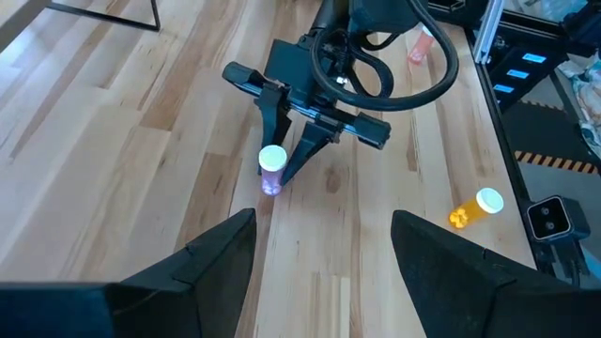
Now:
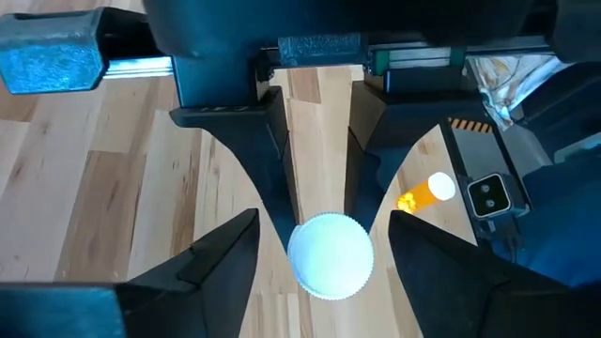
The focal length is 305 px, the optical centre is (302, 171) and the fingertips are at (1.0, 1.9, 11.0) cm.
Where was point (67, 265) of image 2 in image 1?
[186, 229]
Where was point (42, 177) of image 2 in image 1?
[175, 169]
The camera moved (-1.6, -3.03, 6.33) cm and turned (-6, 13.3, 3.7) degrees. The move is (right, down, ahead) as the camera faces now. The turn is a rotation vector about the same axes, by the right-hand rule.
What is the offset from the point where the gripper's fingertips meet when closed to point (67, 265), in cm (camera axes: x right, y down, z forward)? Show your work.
In image 1: (186, 229)
Lens distortion: small
Corrected for the turn = (186, 229) rotated by (6, -13.3, -3.7) degrees = (102, 212)
Parallax in y = 212 - 265 = -53 px
Pixels from centre = 212 - 171 = 41 px
Depth = (focal length × move down - pixels from centre × move ahead) / parallax = (305 × (-3.03) - 41 × 6.33) / (-53) = (-924.15 - 259.53) / (-53) = -1183.68 / (-53) = 22.3 cm
Right of the camera ≈ -17.4 cm
Down from the camera ≈ 6.9 cm
Offset = (right, down, depth) - fingertips = (-17.4, 6.9, 22.3) - (1.0, 1.9, 11.0) = (-18.4, 5.0, 11.3) cm
Is that point where the fingertips would close? no
